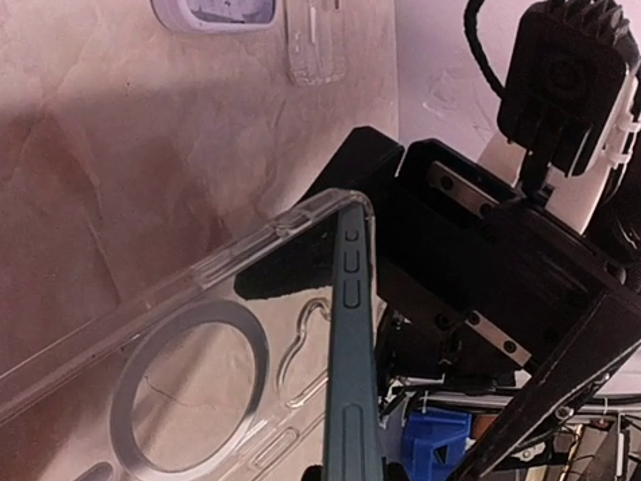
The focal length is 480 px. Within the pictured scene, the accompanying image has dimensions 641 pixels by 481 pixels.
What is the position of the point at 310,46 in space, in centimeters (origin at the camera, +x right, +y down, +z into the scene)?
(-0.6, -10.9, 25.3)

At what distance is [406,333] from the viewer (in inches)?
19.67

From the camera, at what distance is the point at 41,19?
89mm

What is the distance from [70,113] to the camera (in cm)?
10.3

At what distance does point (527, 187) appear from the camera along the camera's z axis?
0.166 meters

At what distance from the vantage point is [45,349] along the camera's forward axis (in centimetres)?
9.9

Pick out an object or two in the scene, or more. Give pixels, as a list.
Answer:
- clear phone case (158, 395)

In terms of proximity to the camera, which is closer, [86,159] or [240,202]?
[86,159]

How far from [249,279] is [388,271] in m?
0.085

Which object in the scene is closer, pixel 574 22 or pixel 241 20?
pixel 574 22

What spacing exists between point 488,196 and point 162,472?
0.512 ft

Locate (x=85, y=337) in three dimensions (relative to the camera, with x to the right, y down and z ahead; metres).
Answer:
(-0.062, 0.025, 0.113)

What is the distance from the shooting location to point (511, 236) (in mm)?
163

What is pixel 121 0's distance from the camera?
11.3cm

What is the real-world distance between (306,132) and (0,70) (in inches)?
7.52

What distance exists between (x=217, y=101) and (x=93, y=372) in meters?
0.105

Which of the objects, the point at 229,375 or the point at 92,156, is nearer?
the point at 92,156

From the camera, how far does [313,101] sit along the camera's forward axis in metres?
0.270
